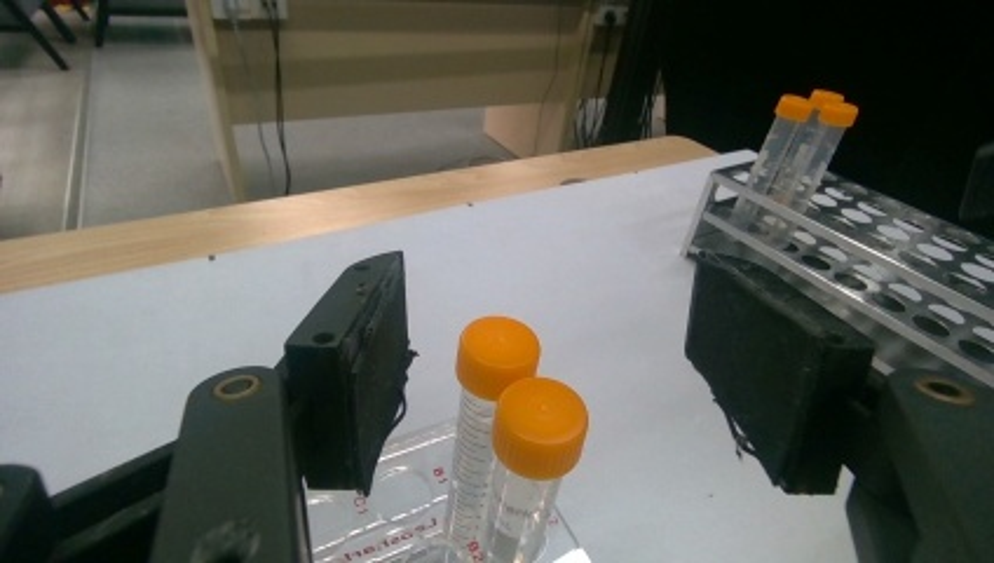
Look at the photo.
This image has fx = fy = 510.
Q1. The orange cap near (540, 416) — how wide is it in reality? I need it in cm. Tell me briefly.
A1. Width-wise, the orange cap near (540, 416) comes in at 1.9 cm.

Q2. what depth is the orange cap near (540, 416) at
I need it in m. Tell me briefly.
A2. The depth of the orange cap near (540, 416) is 0.110 m.

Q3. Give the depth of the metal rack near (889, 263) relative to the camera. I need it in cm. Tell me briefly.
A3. The metal rack near (889, 263) sits 28.8 cm from the camera.

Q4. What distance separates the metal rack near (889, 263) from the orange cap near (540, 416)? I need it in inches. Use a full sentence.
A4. Measured in 3D, the distance from the metal rack near (889, 263) to the orange cap near (540, 416) is 11.1 in.

